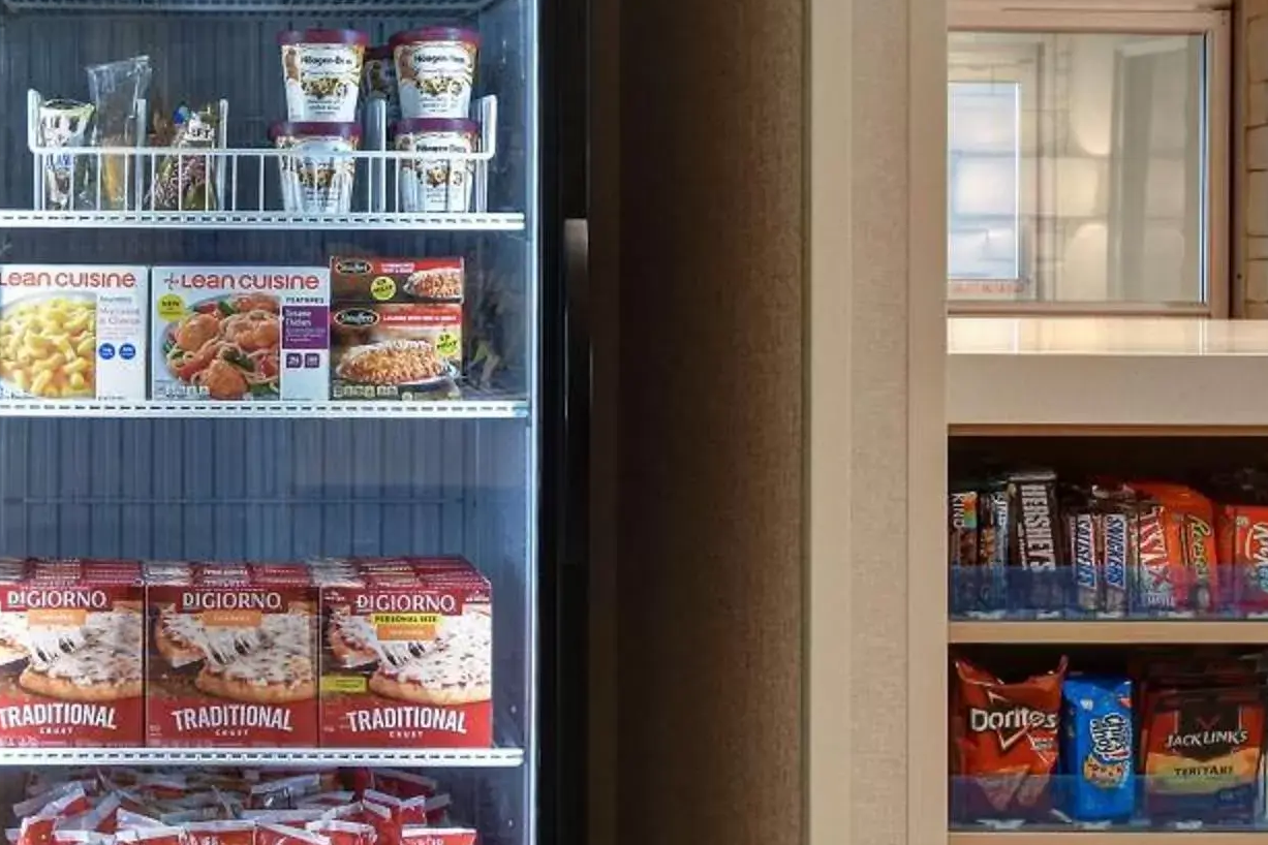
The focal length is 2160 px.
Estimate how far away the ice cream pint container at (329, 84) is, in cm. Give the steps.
Opposite edges: (323, 28), (323, 125)
Physical size ≈ 11.8 cm
Size in pixels = 125 - 28 = 97 px
Depth = focal length · physical size / size in pixels = 2160 · 11.8 / 97 = 262.8 cm
